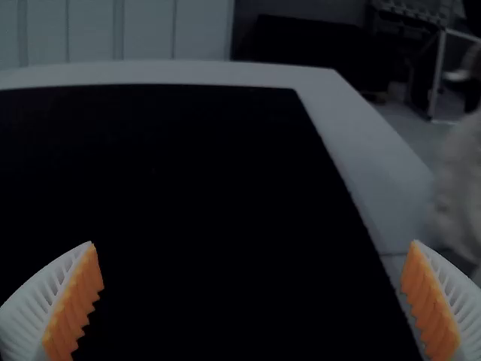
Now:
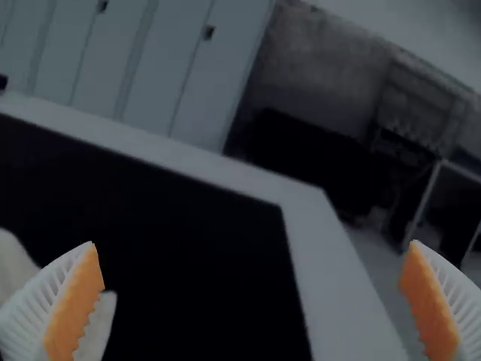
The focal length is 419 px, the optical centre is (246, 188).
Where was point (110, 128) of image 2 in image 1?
[109, 64]
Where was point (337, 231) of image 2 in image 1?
[360, 104]
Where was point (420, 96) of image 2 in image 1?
out of view
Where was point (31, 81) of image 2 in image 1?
[23, 55]
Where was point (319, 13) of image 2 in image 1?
out of view
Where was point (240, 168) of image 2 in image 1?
[247, 65]
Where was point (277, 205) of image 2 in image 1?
[294, 91]
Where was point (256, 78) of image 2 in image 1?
out of view
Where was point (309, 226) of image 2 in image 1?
[330, 105]
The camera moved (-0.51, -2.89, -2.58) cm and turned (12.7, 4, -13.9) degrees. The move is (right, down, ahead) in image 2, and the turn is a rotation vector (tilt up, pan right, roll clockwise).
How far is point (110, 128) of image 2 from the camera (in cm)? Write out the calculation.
In image 1: (109, 64)
Lens distortion: too large to triangulate
Depth ≈ 103.7 cm
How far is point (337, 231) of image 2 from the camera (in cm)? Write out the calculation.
In image 1: (360, 104)
Lens distortion: too large to triangulate
Depth ≈ 95.6 cm
